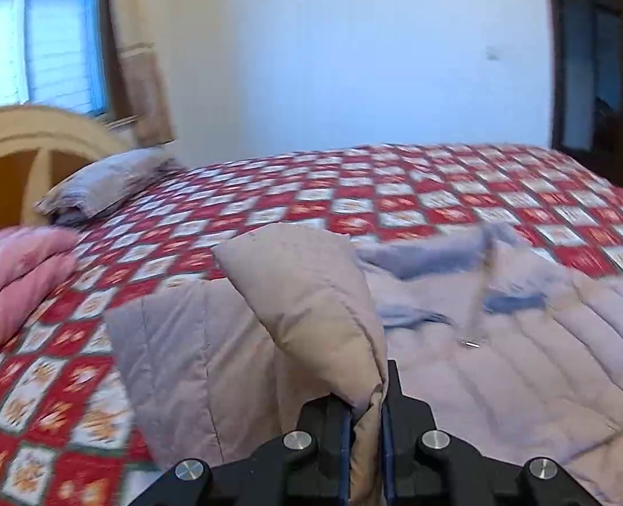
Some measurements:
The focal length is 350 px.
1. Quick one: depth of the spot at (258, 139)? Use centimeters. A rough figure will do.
About 212 centimeters
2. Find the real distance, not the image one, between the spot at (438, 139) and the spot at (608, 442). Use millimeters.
About 2101 millimeters
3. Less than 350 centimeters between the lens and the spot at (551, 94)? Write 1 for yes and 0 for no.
1
